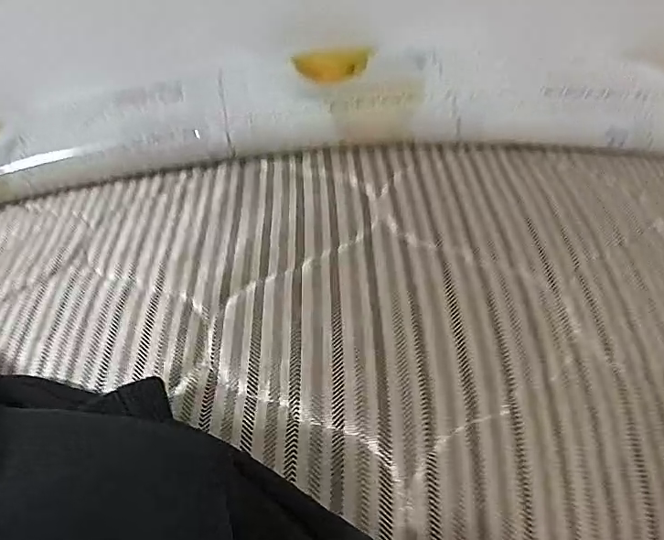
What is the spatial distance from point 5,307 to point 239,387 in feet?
0.452

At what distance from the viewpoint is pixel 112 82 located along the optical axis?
31.8cm

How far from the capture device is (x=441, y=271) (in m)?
0.241

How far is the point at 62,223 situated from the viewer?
0.962ft

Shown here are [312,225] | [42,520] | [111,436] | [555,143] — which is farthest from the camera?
[555,143]

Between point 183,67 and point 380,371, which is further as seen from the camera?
point 183,67

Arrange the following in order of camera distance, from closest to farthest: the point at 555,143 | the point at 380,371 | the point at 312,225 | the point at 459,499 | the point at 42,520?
the point at 42,520
the point at 459,499
the point at 380,371
the point at 312,225
the point at 555,143

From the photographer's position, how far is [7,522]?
119mm

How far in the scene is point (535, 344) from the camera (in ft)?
0.687

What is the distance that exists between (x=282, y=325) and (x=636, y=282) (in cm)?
16.1

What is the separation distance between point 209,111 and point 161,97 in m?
0.035

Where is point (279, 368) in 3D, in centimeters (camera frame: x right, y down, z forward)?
(-1.9, 3.6, 20.7)

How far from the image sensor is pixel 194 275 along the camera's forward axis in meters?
0.249

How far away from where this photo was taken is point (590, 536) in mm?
153

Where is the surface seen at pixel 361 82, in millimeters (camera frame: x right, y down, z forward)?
(20, -104, 304)

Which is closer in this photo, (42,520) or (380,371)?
(42,520)

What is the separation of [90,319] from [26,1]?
0.201m

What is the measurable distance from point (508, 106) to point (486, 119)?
16 mm

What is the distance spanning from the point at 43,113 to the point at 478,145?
0.260m

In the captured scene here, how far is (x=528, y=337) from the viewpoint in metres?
0.212

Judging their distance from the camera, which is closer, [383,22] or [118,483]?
[118,483]

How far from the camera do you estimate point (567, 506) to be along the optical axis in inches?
6.35

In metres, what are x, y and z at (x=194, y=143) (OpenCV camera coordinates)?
(-0.072, -0.072, 0.305)
